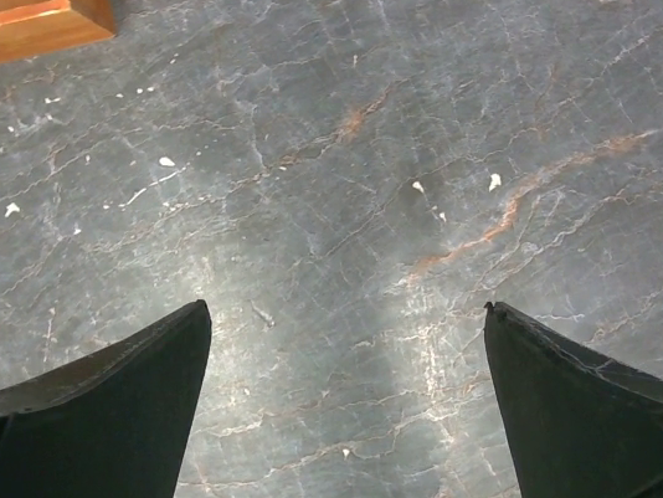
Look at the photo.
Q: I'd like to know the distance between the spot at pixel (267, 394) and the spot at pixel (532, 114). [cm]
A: ~24.8 cm
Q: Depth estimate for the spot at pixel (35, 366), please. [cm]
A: ~34.2 cm
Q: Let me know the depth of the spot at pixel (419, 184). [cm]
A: ~30.4 cm
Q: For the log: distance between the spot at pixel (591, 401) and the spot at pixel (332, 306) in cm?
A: ~24.2 cm
